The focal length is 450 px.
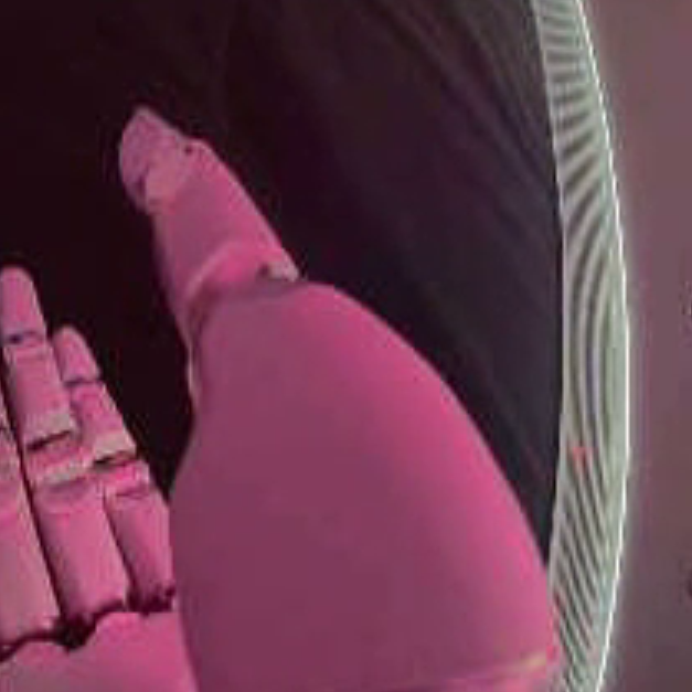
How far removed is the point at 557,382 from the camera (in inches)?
60.57

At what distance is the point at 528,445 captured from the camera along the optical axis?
52.88 inches

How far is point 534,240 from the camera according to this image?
1.479m

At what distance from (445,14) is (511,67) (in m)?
0.437

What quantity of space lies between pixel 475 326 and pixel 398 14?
2.205 ft

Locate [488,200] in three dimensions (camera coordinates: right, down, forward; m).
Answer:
(0.423, -0.330, 1.274)

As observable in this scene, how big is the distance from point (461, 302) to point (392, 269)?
0.866 feet

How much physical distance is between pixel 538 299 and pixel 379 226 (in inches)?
30.87

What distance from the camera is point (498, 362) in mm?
1228

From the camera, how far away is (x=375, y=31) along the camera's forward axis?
3.256ft

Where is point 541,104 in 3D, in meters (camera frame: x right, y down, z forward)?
(0.847, -0.779, 1.725)

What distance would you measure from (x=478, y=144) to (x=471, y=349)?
0.501 m

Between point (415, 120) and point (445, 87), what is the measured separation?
0.216 metres

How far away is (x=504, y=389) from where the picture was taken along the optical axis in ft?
4.088

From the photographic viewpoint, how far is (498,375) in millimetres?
1223

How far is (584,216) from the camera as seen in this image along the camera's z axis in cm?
164.2

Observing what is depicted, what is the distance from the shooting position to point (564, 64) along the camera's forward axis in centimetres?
176.5

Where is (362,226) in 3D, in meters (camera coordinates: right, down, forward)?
(0.037, -0.188, 0.886)
